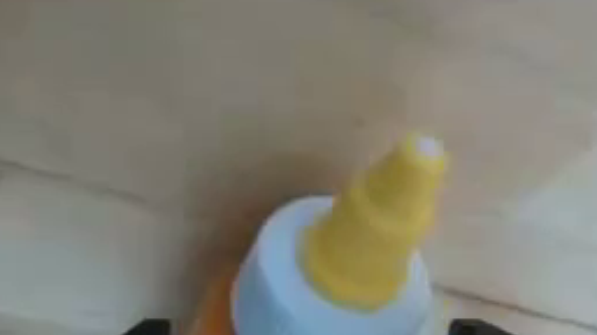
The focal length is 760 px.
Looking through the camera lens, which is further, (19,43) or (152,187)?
(152,187)

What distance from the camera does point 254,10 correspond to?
0.10 meters

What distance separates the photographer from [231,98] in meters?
0.10

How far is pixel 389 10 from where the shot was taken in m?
0.10

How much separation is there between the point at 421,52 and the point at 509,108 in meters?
0.02

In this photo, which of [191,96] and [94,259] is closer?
[191,96]

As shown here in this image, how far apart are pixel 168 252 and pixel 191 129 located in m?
0.03

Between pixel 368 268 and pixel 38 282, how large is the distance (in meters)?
0.07

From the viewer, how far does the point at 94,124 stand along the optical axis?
0.11 metres

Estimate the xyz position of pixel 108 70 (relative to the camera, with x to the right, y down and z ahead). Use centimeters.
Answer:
(-2.5, -1.3, 10.0)

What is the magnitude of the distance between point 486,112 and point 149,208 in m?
0.05

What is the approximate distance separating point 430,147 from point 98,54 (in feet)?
0.14

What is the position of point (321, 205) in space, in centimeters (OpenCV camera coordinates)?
(0.3, 0.6, 11.4)

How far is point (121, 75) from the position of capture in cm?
10.1

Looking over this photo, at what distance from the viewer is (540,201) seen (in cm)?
12.8

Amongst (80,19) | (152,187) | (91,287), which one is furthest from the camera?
(91,287)

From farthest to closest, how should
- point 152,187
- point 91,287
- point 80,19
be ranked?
point 91,287 > point 152,187 > point 80,19

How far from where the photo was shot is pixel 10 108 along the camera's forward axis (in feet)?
0.34

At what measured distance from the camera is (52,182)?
0.379ft

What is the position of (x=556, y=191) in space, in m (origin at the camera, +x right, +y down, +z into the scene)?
(0.042, 0.004, 0.127)

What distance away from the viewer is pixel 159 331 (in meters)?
0.10

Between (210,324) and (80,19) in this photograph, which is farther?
(210,324)

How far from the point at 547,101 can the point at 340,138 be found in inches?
1.17
